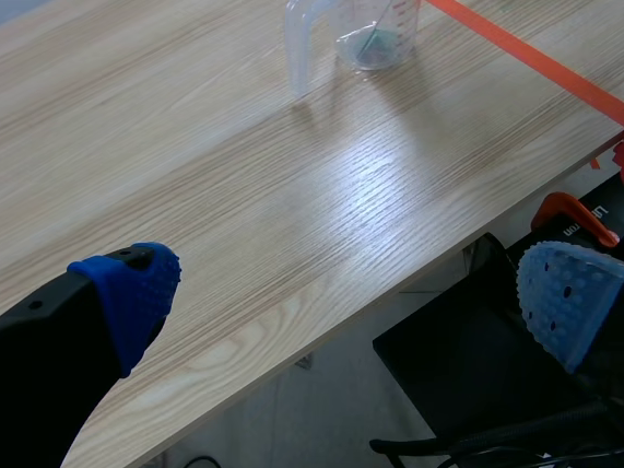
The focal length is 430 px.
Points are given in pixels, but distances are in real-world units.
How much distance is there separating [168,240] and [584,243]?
46.8cm

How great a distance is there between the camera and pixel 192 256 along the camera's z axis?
1.086ft

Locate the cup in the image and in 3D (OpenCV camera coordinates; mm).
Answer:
(361,22), at (39, -170, 347)

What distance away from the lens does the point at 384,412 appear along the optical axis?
90.9 cm

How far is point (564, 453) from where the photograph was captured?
0.39 m

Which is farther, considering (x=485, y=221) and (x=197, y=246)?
(x=197, y=246)

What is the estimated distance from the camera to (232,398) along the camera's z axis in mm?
275

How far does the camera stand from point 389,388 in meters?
0.93

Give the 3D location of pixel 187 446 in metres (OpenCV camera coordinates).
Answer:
(-0.279, 0.477, 0.946)

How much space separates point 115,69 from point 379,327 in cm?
76.0

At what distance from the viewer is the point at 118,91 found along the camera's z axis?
0.45 meters

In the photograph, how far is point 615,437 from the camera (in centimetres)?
39.1

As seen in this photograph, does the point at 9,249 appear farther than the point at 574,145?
Yes

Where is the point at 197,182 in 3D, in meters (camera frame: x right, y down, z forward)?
(-0.098, -0.044, 0.369)

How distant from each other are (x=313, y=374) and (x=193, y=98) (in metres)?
0.72

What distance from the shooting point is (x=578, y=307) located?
89mm

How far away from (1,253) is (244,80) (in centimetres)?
26.7

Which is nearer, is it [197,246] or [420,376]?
[197,246]
